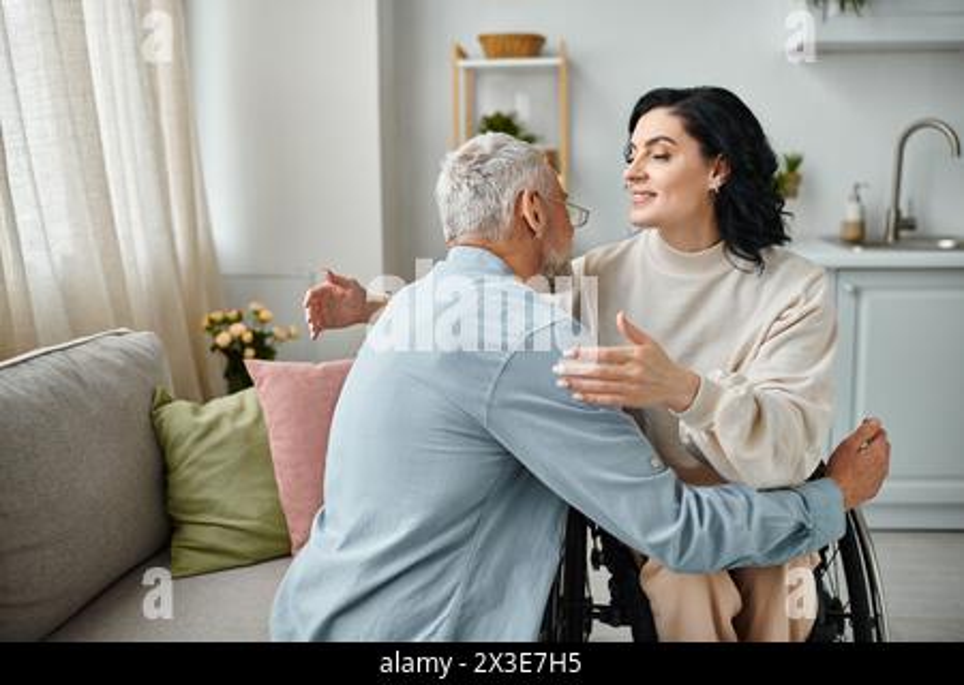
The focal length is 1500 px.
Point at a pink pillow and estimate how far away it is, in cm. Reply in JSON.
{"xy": [298, 431], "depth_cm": 336.0}
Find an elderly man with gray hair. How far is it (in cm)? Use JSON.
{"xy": [508, 444], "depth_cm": 253.8}
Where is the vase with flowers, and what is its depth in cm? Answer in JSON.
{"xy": [245, 339], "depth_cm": 427.4}
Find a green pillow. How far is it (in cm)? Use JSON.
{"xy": [219, 482], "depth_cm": 334.0}
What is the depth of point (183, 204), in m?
4.619
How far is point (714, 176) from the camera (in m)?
2.852
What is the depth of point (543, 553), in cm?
260.8
